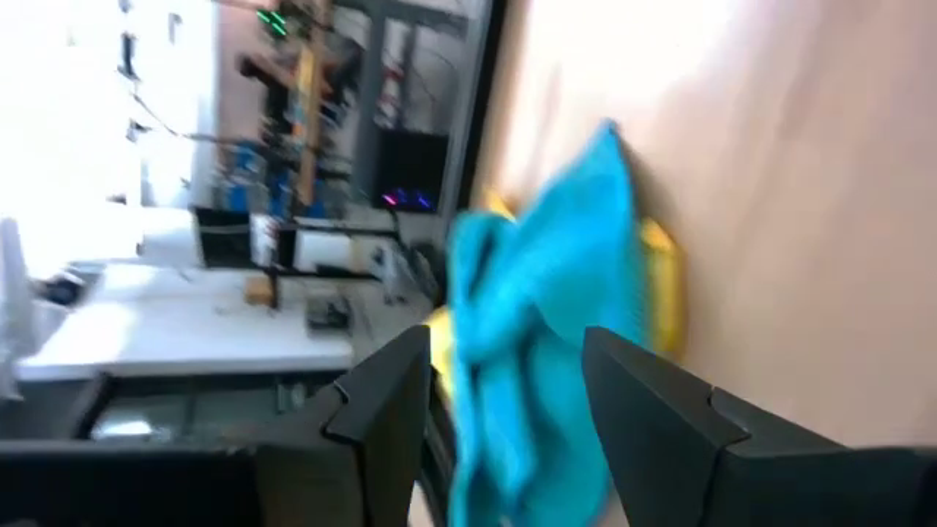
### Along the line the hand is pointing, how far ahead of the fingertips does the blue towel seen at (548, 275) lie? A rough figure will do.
11 cm

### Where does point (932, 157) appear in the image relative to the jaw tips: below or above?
above

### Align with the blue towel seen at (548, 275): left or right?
right

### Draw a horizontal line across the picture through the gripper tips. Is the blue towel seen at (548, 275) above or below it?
above

